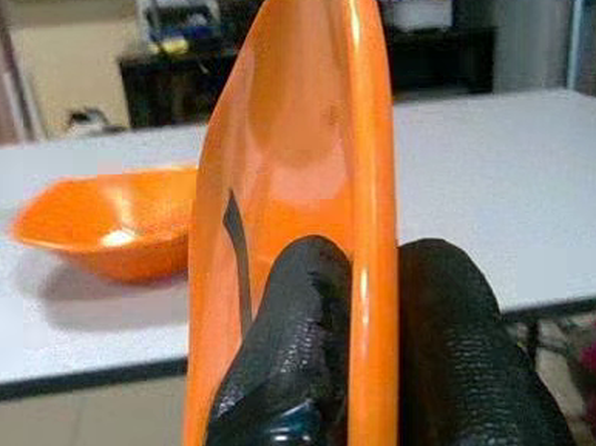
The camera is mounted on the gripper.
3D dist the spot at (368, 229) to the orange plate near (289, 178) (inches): 3.0
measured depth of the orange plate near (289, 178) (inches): 5.7
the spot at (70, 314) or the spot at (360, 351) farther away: spot at (70, 314)
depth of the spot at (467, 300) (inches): 2.9
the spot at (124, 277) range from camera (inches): 19.3
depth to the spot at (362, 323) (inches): 2.5
